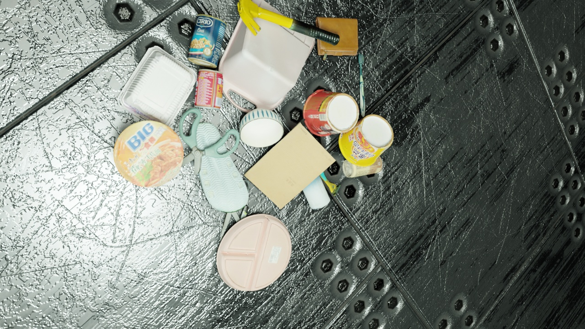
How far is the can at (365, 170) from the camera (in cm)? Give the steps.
Opposite edges: (342, 169), (382, 165)
True size ≈ 12.6 cm
Size in pixels = sqrt((382 - 342)^2 + (169 - 165)^2) = 40 px
Focal length ≈ 420 px
Distance from the camera = focal length * true size / size in pixels = 420 * 12.6 / 40 = 132.3 cm
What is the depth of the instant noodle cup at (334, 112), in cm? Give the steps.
Opposite edges: (302, 112), (359, 112)
True size ≈ 16.1 cm
Size in pixels = 359 - 302 = 57 px
Distance from the camera = focal length * true size / size in pixels = 420 * 16.1 / 57 = 118.6 cm
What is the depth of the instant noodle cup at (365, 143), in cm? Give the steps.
Opposite edges: (344, 157), (390, 124)
True size ≈ 16.6 cm
Size in pixels = sqrt((390 - 344)^2 + (157 - 124)^2) = 57 px
Distance from the camera = focal length * true size / size in pixels = 420 * 16.6 / 57 = 122.3 cm
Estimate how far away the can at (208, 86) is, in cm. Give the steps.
Opposite edges: (208, 69), (208, 108)
True size ≈ 9.8 cm
Size in pixels = 108 - 69 = 39 px
Distance from the camera = focal length * true size / size in pixels = 420 * 9.8 / 39 = 105.5 cm
